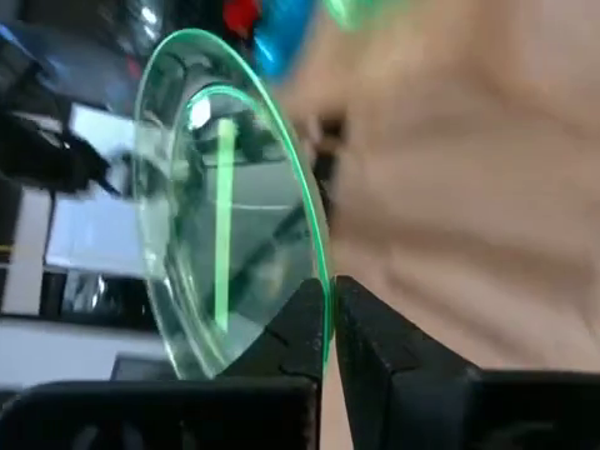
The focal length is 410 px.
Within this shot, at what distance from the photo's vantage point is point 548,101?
0.32m

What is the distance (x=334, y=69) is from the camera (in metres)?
0.30

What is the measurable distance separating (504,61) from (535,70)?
0.138ft

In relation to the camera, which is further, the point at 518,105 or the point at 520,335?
the point at 518,105

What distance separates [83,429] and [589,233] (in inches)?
12.51

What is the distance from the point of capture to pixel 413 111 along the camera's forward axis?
500 mm

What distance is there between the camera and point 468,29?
0.18 metres

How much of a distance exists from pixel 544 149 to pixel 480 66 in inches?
5.19

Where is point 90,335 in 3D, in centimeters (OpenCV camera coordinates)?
(-174.7, 92.2, 332.9)

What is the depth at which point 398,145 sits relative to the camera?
1.691 feet

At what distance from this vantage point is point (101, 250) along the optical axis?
3.20m

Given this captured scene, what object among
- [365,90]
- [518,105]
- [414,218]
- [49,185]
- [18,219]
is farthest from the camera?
[18,219]

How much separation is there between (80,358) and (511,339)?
3.51m

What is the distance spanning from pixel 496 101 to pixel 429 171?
0.10 meters

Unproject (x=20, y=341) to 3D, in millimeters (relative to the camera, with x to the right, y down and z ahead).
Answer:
(-2179, 910, 3088)

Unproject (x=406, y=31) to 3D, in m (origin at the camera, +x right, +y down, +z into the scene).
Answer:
(0.055, -0.100, 0.211)

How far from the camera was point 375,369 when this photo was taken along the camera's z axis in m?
0.07

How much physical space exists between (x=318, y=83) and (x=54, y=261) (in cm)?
346.2

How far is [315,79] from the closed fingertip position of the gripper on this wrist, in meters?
0.26

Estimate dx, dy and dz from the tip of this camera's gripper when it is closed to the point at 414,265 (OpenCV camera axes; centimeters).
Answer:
(11.4, 2.4, 32.9)

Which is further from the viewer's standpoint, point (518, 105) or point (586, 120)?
point (518, 105)

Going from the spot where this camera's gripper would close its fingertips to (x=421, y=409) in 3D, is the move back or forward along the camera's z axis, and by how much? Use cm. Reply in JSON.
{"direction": "back", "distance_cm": 5.9}

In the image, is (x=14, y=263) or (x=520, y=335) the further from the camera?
(x=14, y=263)

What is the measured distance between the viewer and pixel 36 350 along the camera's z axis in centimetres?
306.5

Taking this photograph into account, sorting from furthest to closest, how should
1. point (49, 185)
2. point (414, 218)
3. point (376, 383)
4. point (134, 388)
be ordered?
point (49, 185) → point (414, 218) → point (376, 383) → point (134, 388)

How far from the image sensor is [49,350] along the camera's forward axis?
121.88 inches

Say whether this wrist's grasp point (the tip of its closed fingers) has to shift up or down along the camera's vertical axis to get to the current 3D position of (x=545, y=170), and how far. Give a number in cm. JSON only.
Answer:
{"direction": "up", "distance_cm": 6.0}
